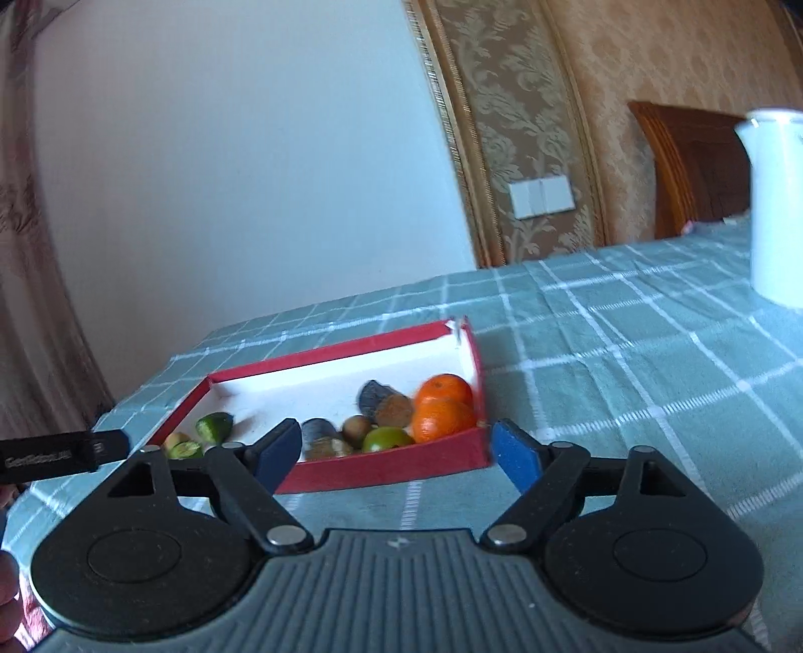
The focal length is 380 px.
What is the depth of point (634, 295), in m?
0.41
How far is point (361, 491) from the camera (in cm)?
24.2
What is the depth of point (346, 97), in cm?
79.5
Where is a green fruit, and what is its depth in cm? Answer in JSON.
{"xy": [387, 438], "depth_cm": 24.2}
